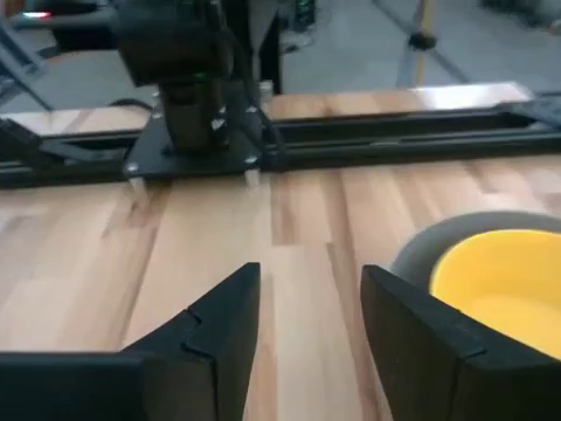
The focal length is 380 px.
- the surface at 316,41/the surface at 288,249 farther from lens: surface at 316,41
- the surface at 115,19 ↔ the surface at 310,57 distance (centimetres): 317.3
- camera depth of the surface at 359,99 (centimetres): 49.0
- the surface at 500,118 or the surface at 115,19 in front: surface at 115,19
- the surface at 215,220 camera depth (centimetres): 31.7
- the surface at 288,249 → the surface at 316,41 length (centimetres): 366.0
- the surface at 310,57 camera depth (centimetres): 321.4
